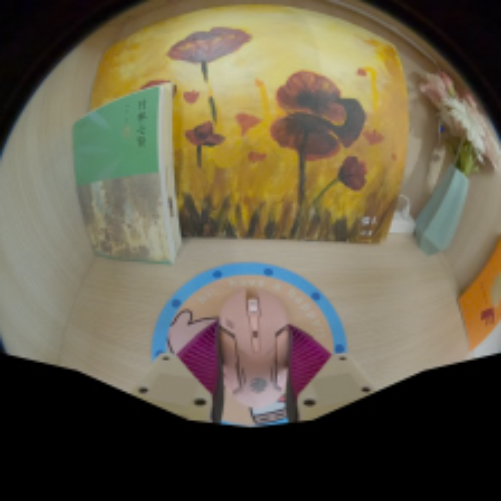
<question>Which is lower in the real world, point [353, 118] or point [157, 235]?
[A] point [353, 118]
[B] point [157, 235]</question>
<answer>B</answer>
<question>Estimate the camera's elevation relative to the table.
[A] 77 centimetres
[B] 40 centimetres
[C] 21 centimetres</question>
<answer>C</answer>
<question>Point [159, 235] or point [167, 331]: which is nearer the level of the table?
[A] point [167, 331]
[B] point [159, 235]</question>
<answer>A</answer>
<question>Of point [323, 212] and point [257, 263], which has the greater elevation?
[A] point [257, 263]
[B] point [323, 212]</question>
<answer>B</answer>
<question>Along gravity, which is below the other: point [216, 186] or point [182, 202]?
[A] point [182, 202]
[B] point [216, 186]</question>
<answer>A</answer>
